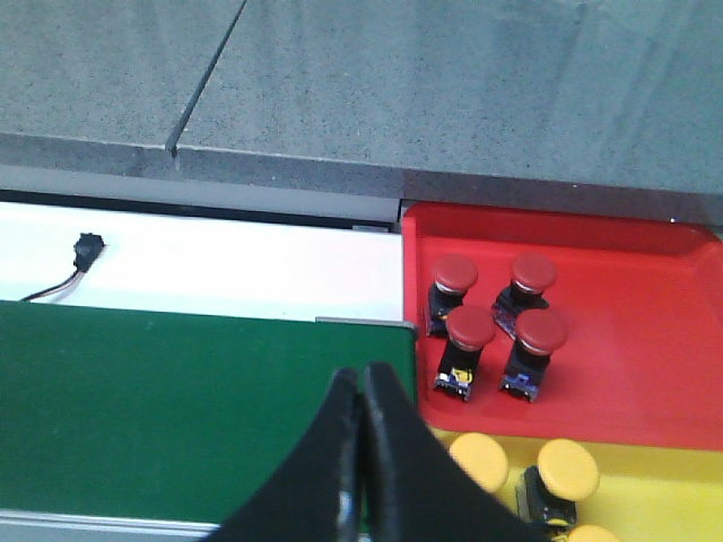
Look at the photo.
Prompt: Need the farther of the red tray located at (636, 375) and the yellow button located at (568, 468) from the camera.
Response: The red tray.

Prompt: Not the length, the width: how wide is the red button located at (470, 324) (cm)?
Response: 3.6 centimeters.

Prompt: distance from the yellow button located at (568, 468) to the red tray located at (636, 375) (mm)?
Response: 177 millimeters.

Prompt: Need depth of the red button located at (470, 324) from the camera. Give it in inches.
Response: 16.5 inches.

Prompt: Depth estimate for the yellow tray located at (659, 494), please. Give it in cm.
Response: 41.6 centimeters.

